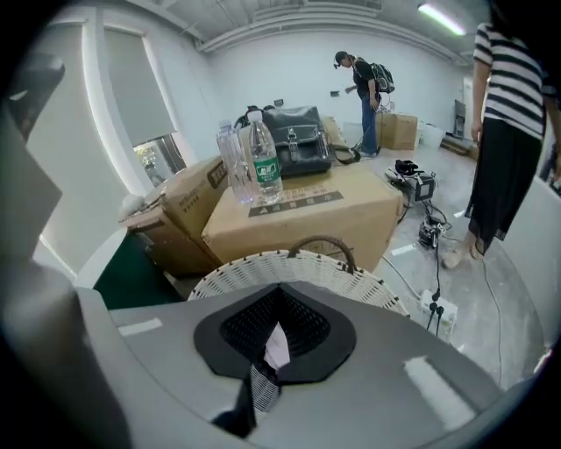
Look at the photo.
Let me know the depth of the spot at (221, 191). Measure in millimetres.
807 millimetres
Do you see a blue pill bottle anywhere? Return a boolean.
false
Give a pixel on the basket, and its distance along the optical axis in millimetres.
(262, 268), 305 millimetres
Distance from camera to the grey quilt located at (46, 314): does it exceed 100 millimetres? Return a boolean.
No grey quilt in view, so I can't say.
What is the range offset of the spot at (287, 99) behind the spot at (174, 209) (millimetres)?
1582 millimetres
